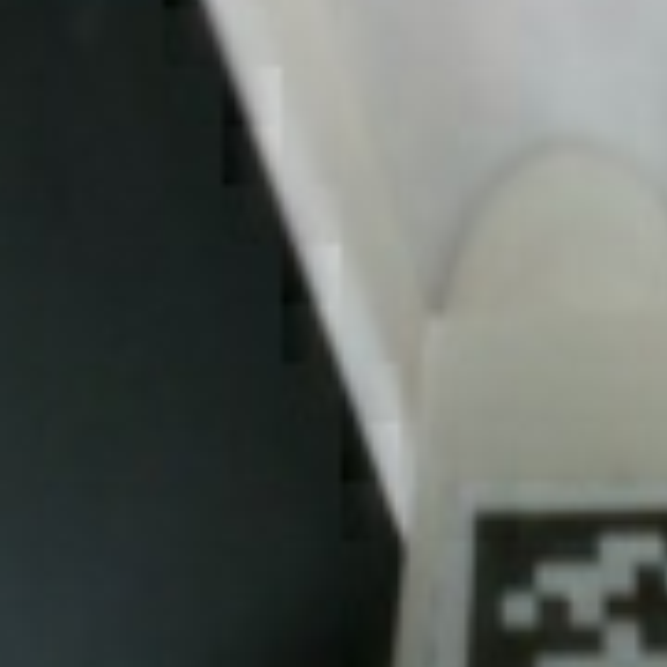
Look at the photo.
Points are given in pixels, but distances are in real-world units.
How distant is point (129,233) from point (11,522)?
2.8 cm
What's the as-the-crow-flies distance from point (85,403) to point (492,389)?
7.3 cm
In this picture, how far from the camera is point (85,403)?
15.5 cm
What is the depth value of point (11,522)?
16.0 cm
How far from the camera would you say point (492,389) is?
9.6 cm
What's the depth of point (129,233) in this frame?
15.0 cm
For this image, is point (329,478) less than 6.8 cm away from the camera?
no
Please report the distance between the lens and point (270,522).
15.6 cm
